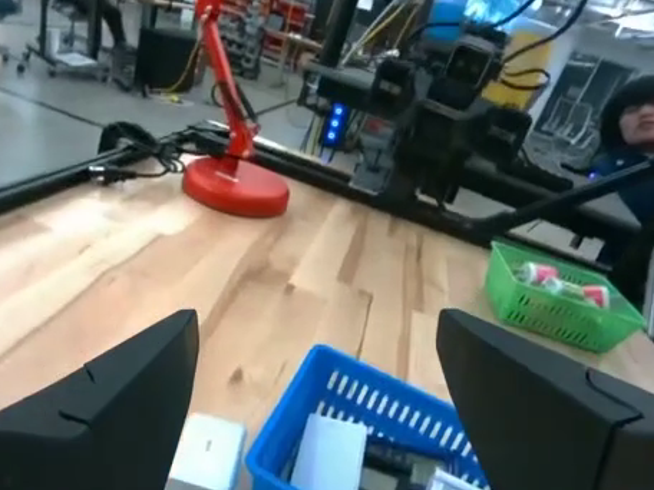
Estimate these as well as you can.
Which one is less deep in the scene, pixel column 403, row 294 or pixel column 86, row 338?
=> pixel column 86, row 338
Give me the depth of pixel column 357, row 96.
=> about 1102 mm
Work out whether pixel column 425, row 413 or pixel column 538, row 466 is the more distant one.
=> pixel column 425, row 413
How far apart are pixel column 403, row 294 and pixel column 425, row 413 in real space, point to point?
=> about 245 mm
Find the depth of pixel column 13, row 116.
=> about 2841 mm
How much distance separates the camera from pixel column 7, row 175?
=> about 2172 mm
